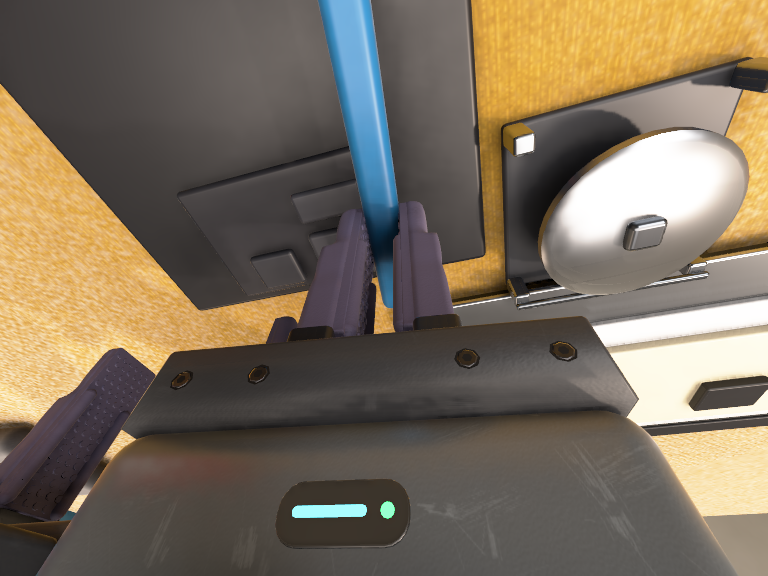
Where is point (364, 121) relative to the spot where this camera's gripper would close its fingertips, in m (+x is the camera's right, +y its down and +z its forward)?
(-0.008, -0.033, -0.039)

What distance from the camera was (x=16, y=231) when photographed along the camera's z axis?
210 mm

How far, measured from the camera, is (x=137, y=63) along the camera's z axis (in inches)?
5.60

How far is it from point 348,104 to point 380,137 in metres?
0.015

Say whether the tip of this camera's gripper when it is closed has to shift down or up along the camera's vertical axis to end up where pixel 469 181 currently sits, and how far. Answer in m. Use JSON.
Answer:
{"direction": "up", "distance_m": 0.032}

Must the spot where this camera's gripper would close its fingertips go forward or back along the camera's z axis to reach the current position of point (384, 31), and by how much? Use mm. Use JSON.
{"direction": "back", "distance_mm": 18}

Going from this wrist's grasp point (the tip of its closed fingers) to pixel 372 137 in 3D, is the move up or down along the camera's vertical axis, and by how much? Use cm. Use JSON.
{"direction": "up", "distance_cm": 2.8}

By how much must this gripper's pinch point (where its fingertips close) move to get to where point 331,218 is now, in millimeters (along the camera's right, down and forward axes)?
(-31, -14, 33)

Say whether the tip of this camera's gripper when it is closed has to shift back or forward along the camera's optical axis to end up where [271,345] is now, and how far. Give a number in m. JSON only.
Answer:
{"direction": "back", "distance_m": 0.079}

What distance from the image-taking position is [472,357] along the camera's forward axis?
0.200 feet

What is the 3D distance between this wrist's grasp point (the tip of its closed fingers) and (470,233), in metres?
0.069

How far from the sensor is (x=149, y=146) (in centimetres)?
16.5

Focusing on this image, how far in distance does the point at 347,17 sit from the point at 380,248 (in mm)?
82

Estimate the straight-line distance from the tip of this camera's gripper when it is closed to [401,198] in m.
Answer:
0.040

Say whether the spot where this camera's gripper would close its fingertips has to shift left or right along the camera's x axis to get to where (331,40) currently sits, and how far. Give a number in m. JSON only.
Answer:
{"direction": "left", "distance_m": 0.017}

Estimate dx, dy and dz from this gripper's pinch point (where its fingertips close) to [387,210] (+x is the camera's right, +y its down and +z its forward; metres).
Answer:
(0.001, -0.006, -0.017)

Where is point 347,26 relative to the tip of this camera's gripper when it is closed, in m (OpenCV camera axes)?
(-0.012, -0.053, -0.055)

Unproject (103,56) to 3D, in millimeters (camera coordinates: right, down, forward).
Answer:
(-126, -104, 141)

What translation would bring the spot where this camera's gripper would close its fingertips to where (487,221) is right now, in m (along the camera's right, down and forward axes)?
(0.065, -0.015, 0.047)
